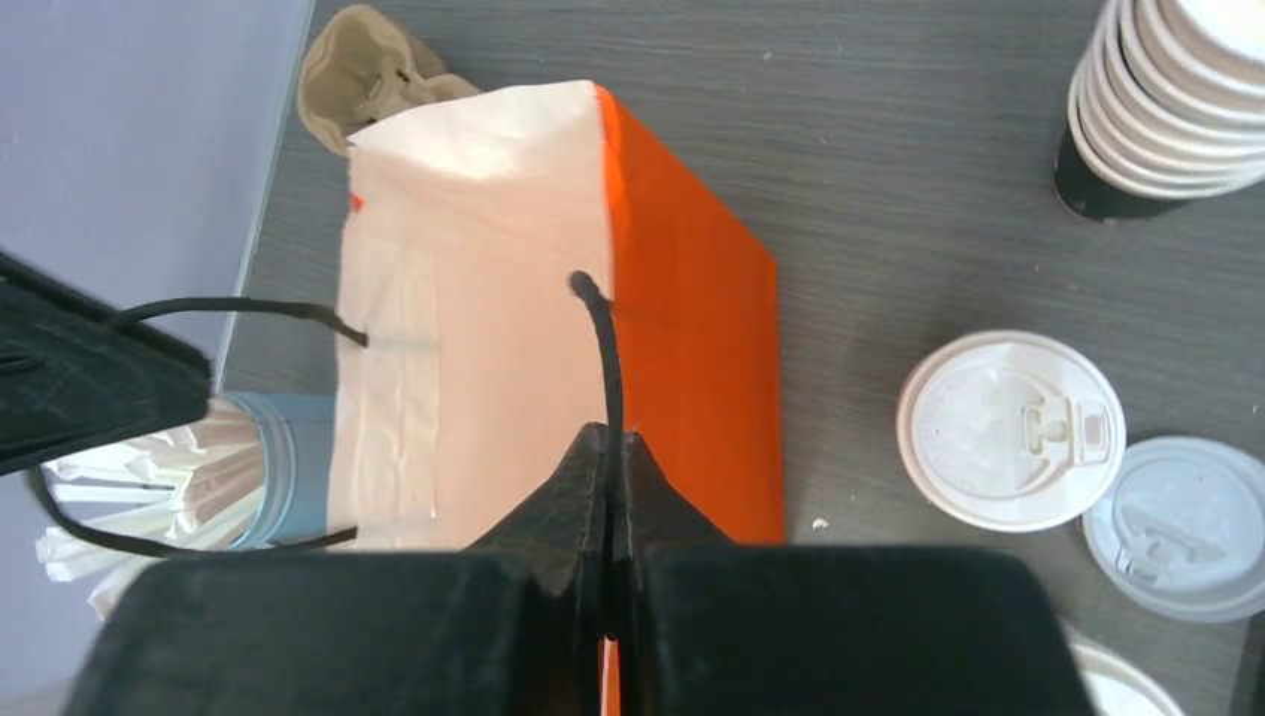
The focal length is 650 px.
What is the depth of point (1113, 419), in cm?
26.3
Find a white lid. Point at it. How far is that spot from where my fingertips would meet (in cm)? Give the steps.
Where the fingertips would meet: at (611, 444), depth ≈ 14.9 cm
White lid: at (1007, 413), depth ≈ 28.1 cm
Ahead = object depth - fingertip depth = 28.1 - 14.9 = 13.2 cm
Right of the fingertips ≈ 17.1 cm
Down from the fingertips ≈ 0.3 cm
Straight-line distance = √(ahead² + right² + down²) = √(13.2² + 17.1² + 0.3²) = 21.6 cm
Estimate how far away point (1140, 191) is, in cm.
27.6
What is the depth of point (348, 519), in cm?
24.0
